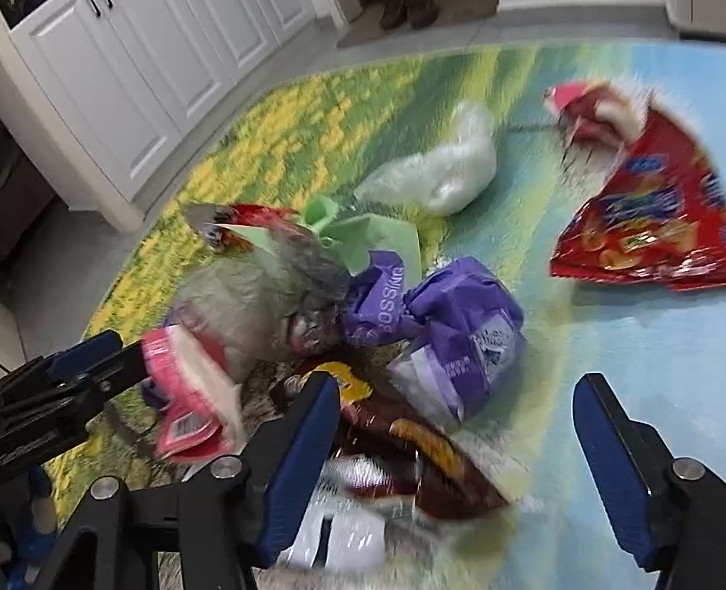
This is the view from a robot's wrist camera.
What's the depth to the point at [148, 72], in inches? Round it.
57 inches

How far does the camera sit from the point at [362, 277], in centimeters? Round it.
17 centimeters

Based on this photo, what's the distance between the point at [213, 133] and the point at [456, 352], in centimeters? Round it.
192 centimeters

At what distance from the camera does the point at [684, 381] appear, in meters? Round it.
0.13 meters

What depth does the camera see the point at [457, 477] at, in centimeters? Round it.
13 centimeters

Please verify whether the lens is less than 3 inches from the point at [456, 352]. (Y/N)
N

